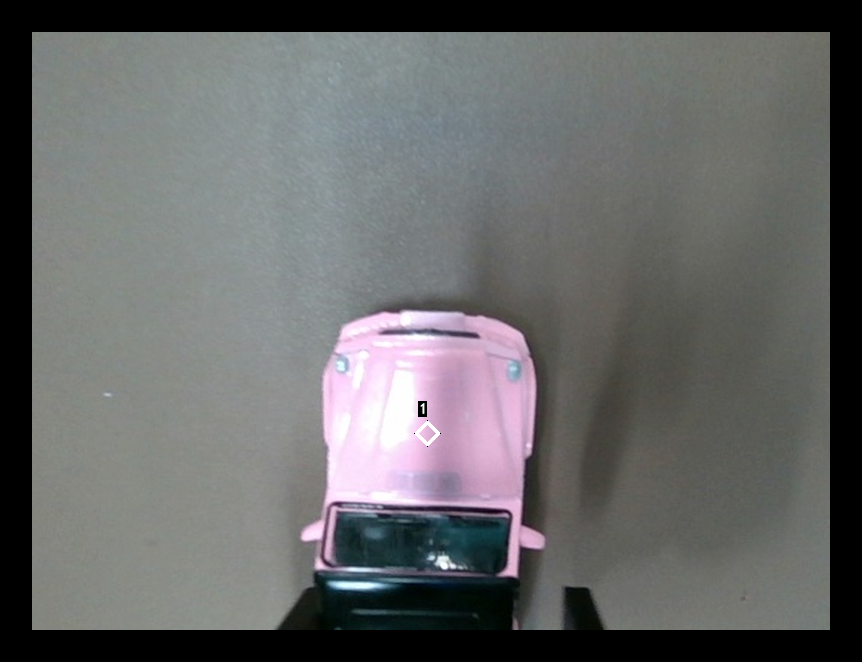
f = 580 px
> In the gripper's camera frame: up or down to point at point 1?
Up.
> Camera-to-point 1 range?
Roughly 13.0 centimetres.
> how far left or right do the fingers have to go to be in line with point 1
Left by 0.2 centimetres.
